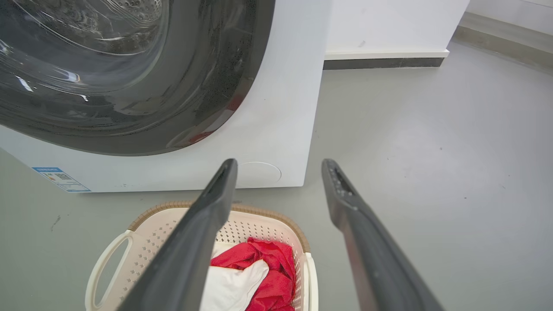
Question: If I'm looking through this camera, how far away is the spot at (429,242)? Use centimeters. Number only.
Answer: 44.8

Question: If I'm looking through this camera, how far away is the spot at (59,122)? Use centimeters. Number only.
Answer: 30.7

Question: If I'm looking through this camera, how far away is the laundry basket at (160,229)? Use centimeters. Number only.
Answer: 39.2

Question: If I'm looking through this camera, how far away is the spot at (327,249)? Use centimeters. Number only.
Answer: 45.2

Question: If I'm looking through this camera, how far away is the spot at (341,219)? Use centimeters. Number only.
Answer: 8.3

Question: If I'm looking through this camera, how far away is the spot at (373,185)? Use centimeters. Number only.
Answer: 54.9

